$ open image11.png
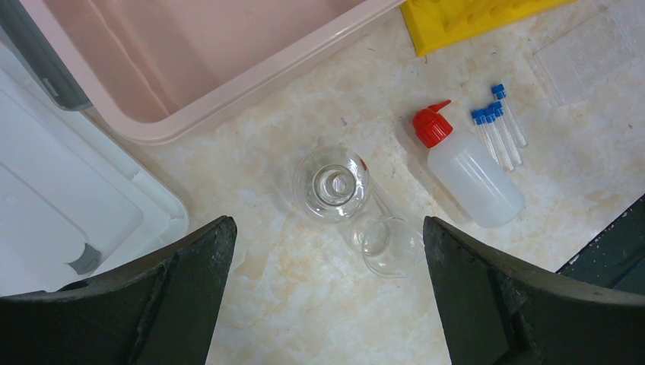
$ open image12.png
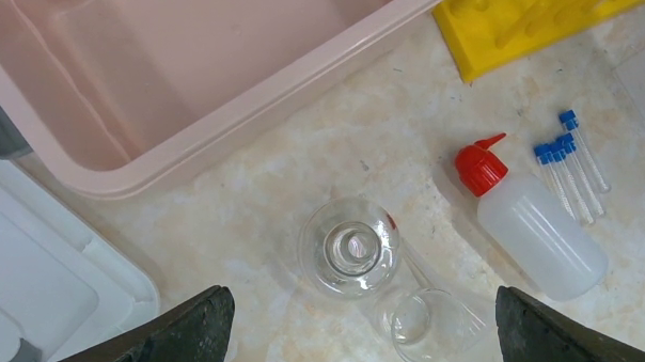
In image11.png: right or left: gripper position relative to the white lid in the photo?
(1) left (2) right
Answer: 2
